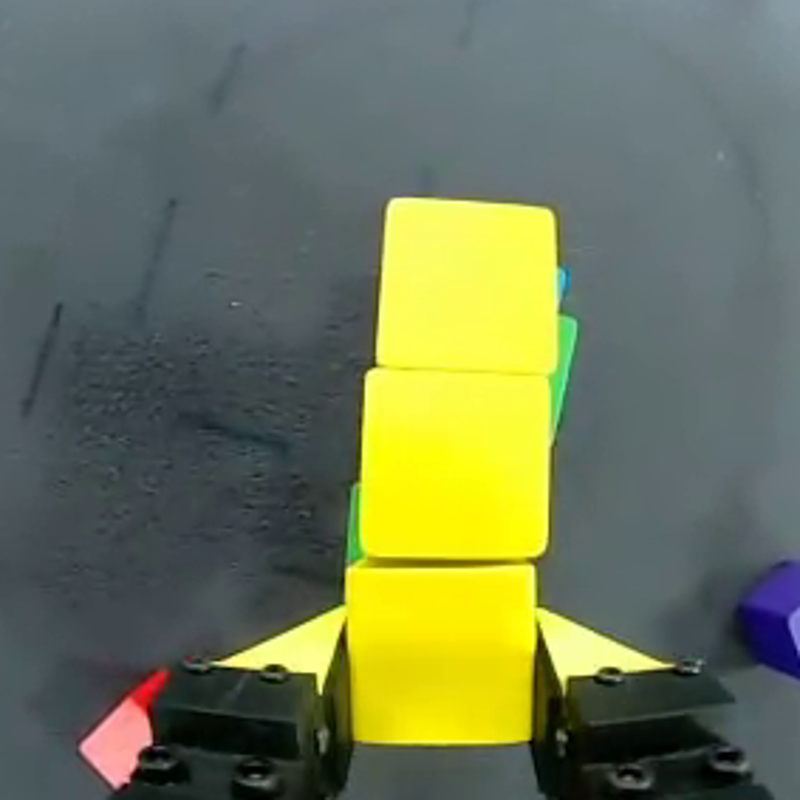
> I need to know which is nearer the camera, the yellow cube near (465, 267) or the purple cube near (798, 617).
the yellow cube
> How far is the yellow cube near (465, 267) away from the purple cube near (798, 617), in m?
approximately 0.159 meters
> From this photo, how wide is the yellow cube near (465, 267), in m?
approximately 0.030 meters
